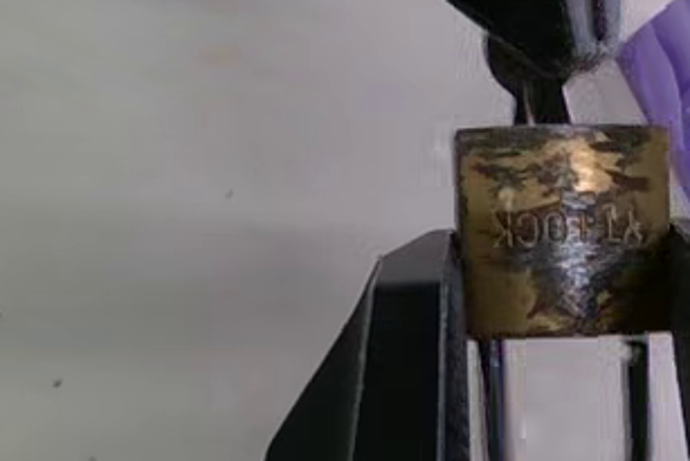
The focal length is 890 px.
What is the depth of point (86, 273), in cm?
17.8
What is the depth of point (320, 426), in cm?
6.7
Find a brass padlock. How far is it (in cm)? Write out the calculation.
Location: (560, 201)
Endpoints: (560, 127), (567, 334)
Apparent size = √((567 - 560)² + (334 - 127)²) = 207 px
Actual size ≈ 2.3 cm
Depth = focal length × actual size / apparent size = 890 × 2.3 / 207 = 9.9 cm
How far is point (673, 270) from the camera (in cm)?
9.7
